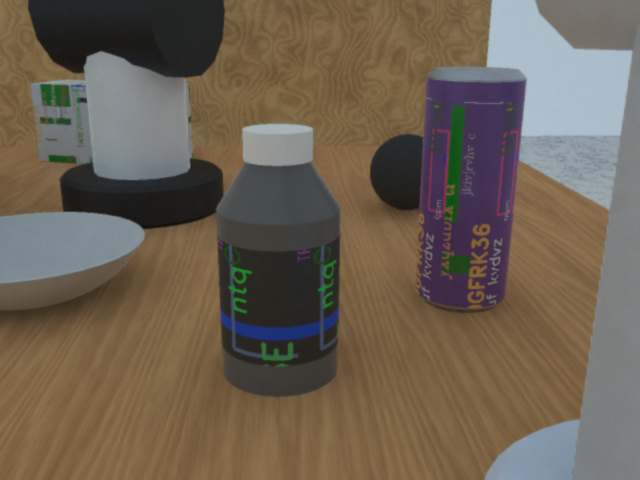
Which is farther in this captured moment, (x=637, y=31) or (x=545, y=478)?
(x=545, y=478)

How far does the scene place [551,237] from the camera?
0.521m

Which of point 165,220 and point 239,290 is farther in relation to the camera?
point 165,220

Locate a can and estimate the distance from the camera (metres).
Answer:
[468, 185], 0.355 metres

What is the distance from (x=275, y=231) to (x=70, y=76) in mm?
801

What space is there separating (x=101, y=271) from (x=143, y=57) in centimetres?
20.9

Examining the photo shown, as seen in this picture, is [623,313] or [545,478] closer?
[623,313]

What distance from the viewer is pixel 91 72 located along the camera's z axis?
0.531m

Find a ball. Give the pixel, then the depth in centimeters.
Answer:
(398, 171), 55.9 centimeters

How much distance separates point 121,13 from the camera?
0.488 meters

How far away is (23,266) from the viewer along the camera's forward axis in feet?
1.439

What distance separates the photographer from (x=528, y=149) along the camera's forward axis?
14.828 ft

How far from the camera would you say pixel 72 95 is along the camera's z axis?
759mm

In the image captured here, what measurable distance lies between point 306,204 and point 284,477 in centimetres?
10.6

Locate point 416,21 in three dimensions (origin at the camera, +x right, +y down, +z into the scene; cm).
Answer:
(13.9, -31.5, 96.4)

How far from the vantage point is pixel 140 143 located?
539mm

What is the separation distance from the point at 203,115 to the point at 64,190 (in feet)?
1.523

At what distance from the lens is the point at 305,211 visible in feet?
0.900

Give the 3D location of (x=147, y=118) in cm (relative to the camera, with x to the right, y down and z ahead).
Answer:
(-13.8, -9.7, 53.5)
